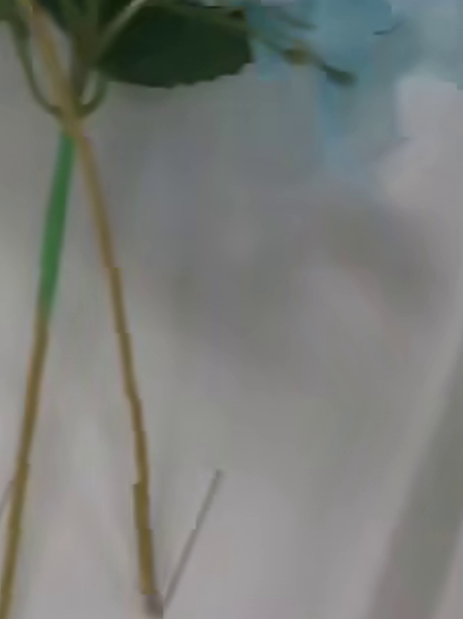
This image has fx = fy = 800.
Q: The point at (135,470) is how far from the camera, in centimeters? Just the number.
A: 22.2
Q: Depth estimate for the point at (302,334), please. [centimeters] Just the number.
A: 23.0
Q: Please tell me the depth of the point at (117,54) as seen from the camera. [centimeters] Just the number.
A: 19.7
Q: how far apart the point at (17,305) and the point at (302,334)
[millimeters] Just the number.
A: 80
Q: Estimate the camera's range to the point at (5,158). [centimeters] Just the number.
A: 21.8
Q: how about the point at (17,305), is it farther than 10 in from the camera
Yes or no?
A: no
